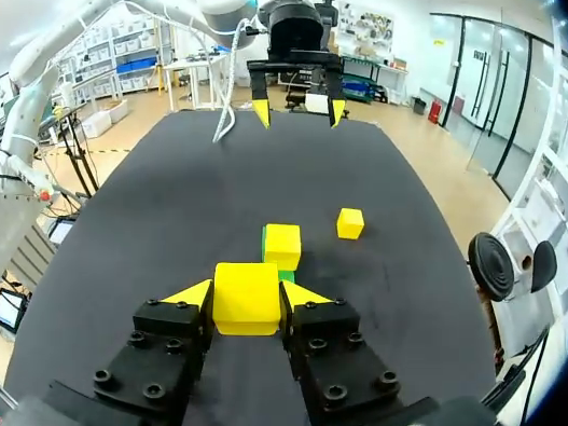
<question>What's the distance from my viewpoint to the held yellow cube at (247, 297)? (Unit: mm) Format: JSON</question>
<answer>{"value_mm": 91}</answer>
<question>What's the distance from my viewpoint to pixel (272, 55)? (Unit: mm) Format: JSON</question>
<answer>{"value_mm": 264}</answer>
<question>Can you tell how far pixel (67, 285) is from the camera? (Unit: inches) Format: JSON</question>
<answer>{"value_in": 7.6}</answer>
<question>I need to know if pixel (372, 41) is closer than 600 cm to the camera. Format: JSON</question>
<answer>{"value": true}</answer>
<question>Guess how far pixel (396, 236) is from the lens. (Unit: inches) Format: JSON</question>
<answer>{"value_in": 12.9}</answer>
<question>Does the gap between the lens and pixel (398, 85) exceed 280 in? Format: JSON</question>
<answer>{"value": false}</answer>
